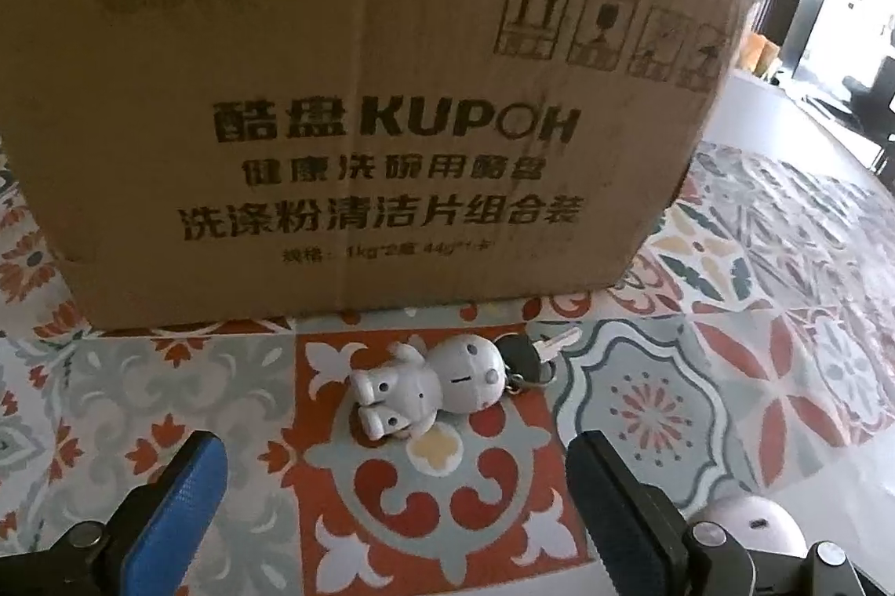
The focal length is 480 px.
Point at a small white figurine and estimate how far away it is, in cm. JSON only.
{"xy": [460, 377], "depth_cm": 15.1}
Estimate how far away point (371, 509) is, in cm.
14.3
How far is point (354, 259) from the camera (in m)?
0.162
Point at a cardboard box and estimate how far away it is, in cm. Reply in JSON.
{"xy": [260, 98], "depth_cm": 10.8}
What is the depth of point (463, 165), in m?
0.137
